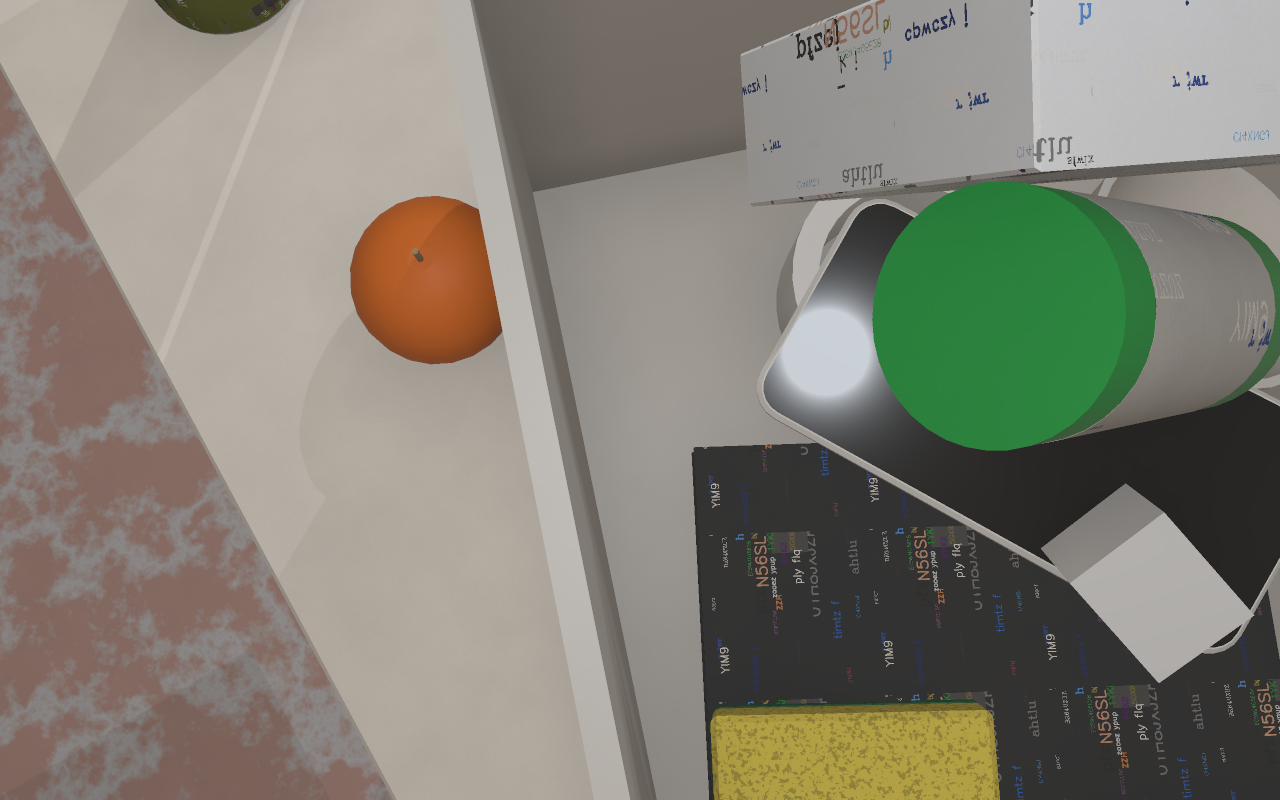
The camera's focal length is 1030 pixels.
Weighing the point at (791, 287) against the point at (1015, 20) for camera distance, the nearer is the point at (1015, 20).
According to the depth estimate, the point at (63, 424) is 54 inches from the camera.
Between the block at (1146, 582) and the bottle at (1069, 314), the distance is 4 inches.
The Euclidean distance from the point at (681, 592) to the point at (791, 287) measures 5 inches.
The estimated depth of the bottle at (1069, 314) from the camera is 8 inches.
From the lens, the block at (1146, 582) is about 11 inches away.
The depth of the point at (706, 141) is 18 inches.
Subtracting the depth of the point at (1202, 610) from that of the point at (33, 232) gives 45 inches.
